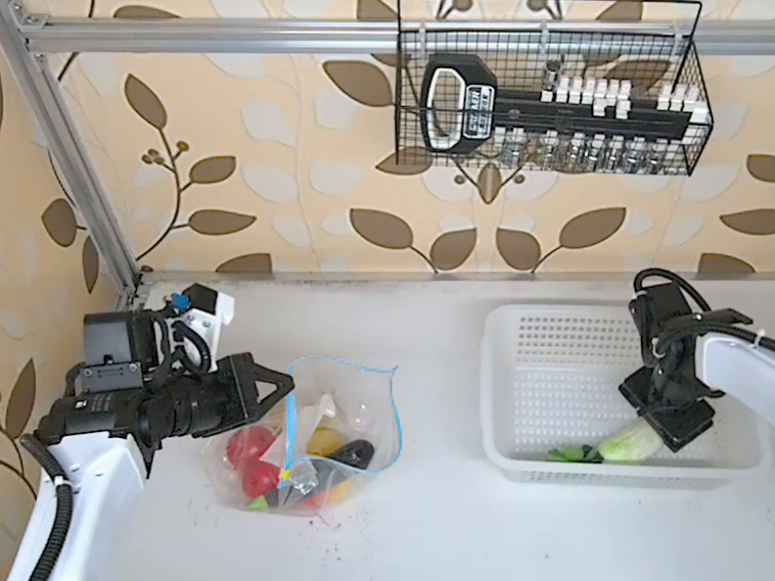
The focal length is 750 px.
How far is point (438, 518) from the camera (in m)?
0.96
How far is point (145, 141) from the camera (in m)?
1.06
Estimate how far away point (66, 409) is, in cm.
58.4
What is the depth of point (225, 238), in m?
1.20
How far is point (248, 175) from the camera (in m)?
1.11
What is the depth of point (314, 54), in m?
0.97
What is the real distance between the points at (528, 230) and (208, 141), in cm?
49.6
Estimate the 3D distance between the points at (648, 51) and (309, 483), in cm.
66.2
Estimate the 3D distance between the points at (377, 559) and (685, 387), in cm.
42.9
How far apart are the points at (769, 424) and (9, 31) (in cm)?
96.3
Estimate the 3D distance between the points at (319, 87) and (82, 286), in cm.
48.7
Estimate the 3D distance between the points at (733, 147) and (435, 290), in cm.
49.2
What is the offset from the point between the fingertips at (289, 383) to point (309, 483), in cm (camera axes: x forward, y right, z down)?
1.9, 1.8, 11.1
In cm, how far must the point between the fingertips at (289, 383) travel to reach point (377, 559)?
26.7
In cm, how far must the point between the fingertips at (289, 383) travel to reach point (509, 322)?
35.7
